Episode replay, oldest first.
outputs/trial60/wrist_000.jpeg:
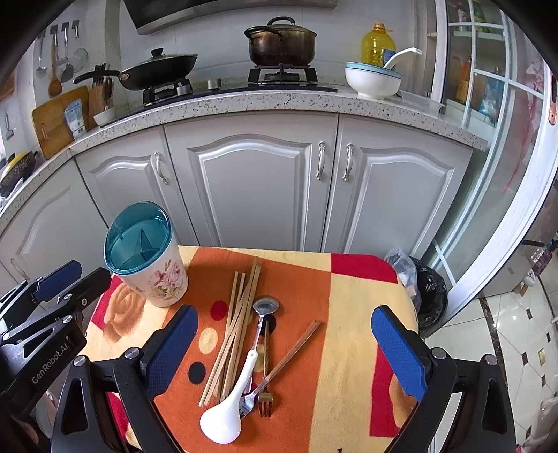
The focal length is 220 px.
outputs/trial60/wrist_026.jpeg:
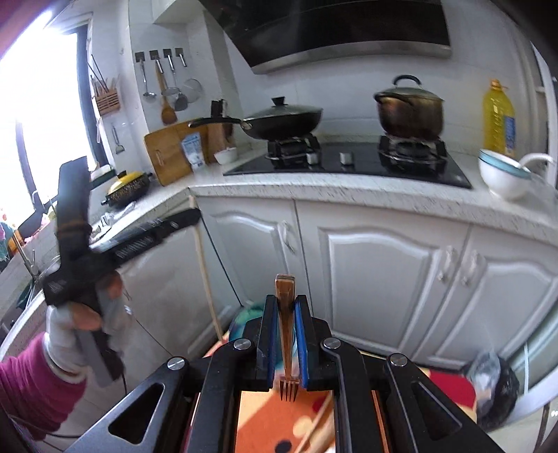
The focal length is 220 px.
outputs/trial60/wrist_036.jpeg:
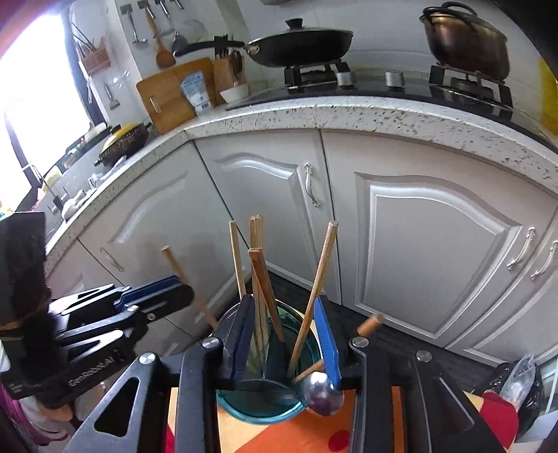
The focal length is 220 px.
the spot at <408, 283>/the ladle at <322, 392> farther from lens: the spot at <408, 283>
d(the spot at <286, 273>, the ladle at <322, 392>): 749 millimeters
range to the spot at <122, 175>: 434 millimeters
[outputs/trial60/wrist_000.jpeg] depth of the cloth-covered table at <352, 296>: 333 millimeters
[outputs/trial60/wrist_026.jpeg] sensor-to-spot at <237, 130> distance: 1045 millimeters
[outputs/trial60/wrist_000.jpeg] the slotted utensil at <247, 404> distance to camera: 220 millimeters
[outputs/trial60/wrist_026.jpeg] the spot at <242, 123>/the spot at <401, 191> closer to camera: the spot at <401, 191>
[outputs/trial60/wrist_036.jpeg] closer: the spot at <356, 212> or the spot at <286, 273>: the spot at <356, 212>
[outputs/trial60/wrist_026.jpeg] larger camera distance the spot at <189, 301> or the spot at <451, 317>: the spot at <189, 301>
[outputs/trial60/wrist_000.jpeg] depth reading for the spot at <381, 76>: 328 millimeters
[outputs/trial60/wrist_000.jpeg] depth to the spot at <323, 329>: 297 millimeters
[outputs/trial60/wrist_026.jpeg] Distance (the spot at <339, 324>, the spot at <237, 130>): 1085 millimeters
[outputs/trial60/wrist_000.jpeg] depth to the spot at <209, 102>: 378 millimeters
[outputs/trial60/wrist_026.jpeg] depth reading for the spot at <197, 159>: 944 millimeters
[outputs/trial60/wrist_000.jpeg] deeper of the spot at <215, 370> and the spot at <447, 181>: the spot at <447, 181>
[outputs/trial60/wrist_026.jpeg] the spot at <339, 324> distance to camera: 774 millimeters
